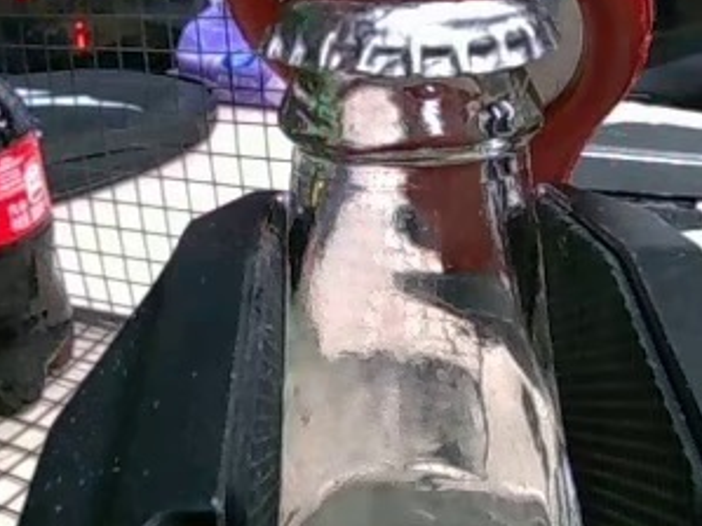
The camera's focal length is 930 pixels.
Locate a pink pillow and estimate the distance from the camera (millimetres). Not visible.
The crown cap @ (416, 27) and the point at (686, 200): how much farther off is the second one? In millimetres, please. A rough figure will do. 83 mm.
